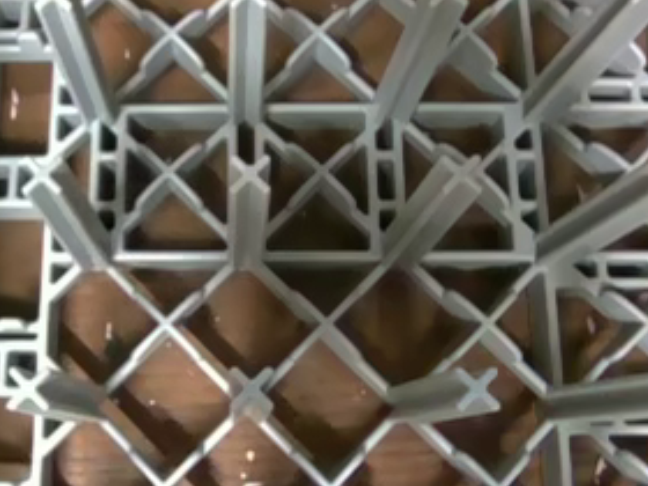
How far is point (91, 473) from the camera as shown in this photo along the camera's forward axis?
0.249m

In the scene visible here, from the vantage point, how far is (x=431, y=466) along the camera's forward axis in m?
0.263

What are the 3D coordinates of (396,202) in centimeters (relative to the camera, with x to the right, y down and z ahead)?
(2.4, -1.4, 27.2)

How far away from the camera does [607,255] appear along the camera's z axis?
277 millimetres

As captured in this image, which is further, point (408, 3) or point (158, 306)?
point (408, 3)

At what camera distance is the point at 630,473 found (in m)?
0.257

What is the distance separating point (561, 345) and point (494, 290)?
31mm

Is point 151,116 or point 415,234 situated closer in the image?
point 415,234

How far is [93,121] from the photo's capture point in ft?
0.864

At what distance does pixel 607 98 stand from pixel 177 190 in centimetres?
16.1

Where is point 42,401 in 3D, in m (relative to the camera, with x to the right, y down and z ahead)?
(-0.066, 0.037, 0.166)

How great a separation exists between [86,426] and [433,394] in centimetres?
12.3

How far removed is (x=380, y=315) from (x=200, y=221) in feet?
0.239

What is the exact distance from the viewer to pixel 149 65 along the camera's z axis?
273 millimetres

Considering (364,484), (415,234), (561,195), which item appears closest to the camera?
(415,234)

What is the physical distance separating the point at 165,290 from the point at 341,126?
0.088 meters

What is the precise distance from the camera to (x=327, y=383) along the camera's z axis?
26.5cm

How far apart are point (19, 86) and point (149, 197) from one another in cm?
7.5

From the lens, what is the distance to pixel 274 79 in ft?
0.928

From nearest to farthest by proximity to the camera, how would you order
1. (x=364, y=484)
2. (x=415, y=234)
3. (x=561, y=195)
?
1. (x=415, y=234)
2. (x=364, y=484)
3. (x=561, y=195)

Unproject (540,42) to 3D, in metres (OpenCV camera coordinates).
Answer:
(0.079, -0.074, 0.302)

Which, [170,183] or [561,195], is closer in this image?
[170,183]

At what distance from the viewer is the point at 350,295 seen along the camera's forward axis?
0.262 meters
